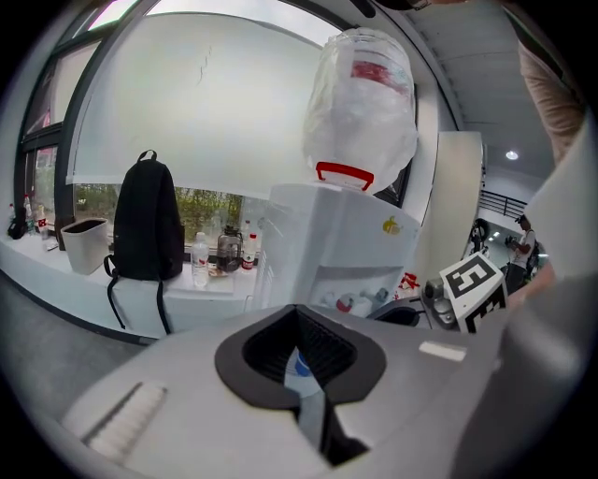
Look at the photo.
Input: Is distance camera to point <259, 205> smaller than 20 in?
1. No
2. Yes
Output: 1. No
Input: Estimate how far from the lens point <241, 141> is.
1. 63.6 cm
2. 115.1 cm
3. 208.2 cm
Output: 1. 63.6 cm
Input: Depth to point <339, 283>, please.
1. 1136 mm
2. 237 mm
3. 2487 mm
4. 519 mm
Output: 2. 237 mm
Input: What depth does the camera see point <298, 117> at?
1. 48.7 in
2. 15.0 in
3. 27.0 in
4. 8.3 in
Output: 3. 27.0 in
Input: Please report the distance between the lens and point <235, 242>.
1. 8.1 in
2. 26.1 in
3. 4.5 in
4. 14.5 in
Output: 2. 26.1 in
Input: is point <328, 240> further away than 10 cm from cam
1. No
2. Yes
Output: 2. Yes
